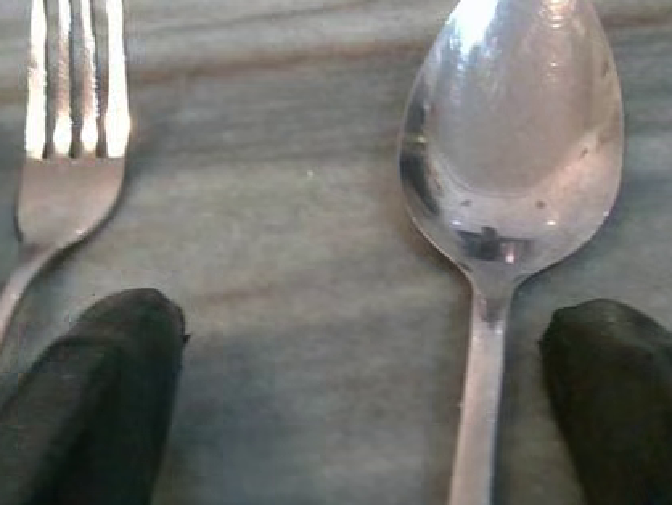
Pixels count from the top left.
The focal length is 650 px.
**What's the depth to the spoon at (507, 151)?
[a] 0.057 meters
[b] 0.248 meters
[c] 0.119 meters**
[c] 0.119 meters

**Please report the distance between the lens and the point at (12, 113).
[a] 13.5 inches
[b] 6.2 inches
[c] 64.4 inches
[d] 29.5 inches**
[b] 6.2 inches

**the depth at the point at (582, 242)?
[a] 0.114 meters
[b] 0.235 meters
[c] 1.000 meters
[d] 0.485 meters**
[a] 0.114 meters

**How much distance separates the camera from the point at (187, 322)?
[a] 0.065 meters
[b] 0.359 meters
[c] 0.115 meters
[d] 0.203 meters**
[c] 0.115 meters

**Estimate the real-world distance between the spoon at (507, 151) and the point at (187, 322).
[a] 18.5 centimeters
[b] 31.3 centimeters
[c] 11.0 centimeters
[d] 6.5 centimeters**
[d] 6.5 centimeters

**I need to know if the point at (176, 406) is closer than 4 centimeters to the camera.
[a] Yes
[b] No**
[b] No

